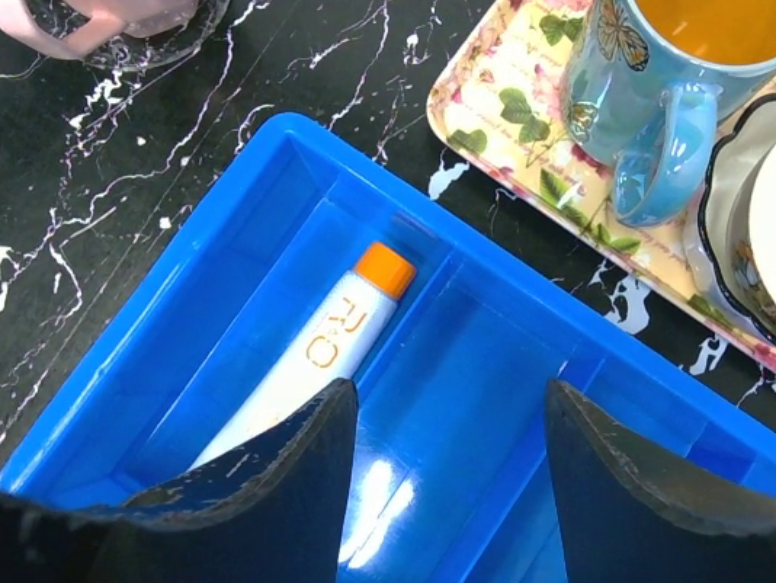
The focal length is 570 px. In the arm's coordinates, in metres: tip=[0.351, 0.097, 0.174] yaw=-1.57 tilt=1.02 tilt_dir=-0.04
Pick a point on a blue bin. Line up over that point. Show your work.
Blue bin: pixel (451, 577)
Spot straight below the gripper: (440, 402)
Offset right in the picture ≈ 0.004 m
Offset up in the picture ≈ -0.079 m
Picture right, in the arm's axes = (cos(yaw), sin(yaw)) = (cos(-1.57), sin(-1.57)) = (0.001, -1.000)
Picture up, in the arm's axes = (-sin(yaw), cos(yaw)) = (1.000, 0.001)
Move = offset right × picture right + offset up × picture up = 0.004 × (0.001, -1.000) + (-0.079) × (1.000, 0.001) = (-0.079, -0.004) m
New position = tip + move = (0.351, 0.097) + (-0.079, -0.004) = (0.272, 0.093) m
Length of the move = √((-0.079)² + (-0.004)²) = 0.079 m
Already lined up (within 0.02 m)? 0.079 ≥ 0.02, so no
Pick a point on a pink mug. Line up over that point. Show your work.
Pink mug: pixel (141, 3)
Spot straight below the gripper: (440, 402)
Offset right in the picture ≈ -0.146 m
Offset up in the picture ≈ 0.193 m
Picture right, in the arm's axes = (cos(yaw), sin(yaw)) = (cos(-1.57), sin(-1.57)) = (0.001, -1.000)
Picture up, in the arm's axes = (-sin(yaw), cos(yaw)) = (1.000, 0.001)
Move = offset right × picture right + offset up × picture up = -0.146 × (0.001, -1.000) + 0.193 × (1.000, 0.001) = (0.193, 0.146) m
New position = tip + move = (0.351, 0.097) + (0.193, 0.146) = (0.544, 0.243) m
Length of the move = √(0.193² + 0.146²) = 0.242 m
Already lined up (within 0.02 m)? 0.242 ≥ 0.02, so no
